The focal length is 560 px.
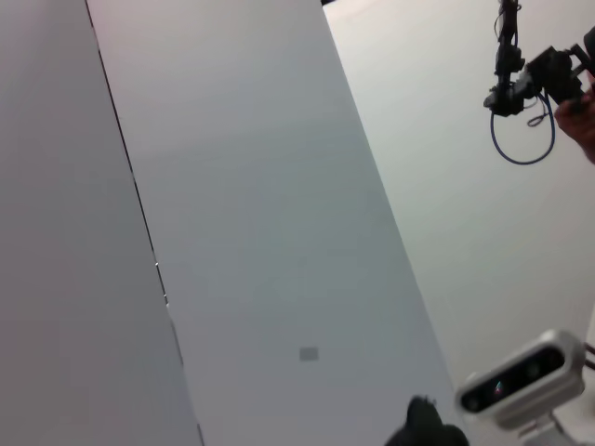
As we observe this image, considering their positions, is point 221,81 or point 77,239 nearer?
point 77,239

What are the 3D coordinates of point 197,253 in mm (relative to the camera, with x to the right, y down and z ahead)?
(-146, 43, 879)

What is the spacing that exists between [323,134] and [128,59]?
0.338 meters

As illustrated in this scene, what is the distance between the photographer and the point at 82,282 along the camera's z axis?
27.53 inches

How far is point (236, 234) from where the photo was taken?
89.0 cm

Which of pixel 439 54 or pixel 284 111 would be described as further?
pixel 439 54

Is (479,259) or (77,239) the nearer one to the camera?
(77,239)

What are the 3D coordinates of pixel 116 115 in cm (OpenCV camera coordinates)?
(-27.6, -17.4, 90.2)

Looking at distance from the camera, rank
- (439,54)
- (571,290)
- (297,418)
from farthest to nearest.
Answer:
1. (439,54)
2. (571,290)
3. (297,418)

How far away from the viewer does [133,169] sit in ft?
2.924

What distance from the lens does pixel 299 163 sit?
3.015 ft

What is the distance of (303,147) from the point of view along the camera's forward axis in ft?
3.034

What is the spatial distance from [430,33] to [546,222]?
76.7cm

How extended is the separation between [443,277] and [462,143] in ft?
1.425

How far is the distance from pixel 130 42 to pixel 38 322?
1.684 feet

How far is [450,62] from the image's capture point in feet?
6.197

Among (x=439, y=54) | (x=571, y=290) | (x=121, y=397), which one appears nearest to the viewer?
(x=121, y=397)

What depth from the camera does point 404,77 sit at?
1988 mm

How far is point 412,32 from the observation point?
2006 millimetres

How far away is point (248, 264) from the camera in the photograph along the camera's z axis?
883mm

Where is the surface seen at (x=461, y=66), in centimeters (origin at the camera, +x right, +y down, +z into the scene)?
(55.5, -52.1, 186.3)

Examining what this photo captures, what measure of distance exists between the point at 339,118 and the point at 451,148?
3.318 feet

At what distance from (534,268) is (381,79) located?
853 mm
